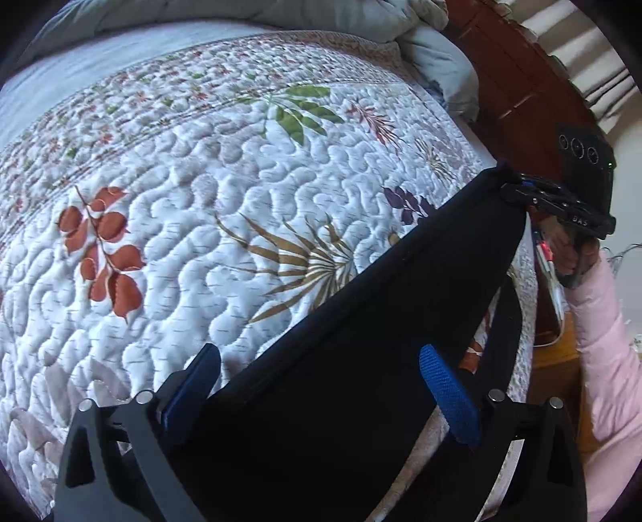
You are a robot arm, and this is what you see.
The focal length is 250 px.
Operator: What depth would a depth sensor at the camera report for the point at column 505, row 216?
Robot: Along the camera's viewing axis, the point at column 505, row 216 is 223 millimeters out.
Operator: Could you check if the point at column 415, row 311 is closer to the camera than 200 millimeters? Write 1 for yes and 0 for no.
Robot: 1
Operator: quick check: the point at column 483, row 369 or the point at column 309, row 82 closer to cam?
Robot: Of the point at column 483, row 369 and the point at column 309, row 82, the one in front from the camera's view is the point at column 483, row 369.
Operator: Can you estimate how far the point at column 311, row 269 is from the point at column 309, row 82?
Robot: The point at column 311, row 269 lies at a distance from the point at column 309, row 82 of about 256 millimeters.
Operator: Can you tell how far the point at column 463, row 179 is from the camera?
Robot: The camera is separated from the point at column 463, row 179 by 354 millimeters.
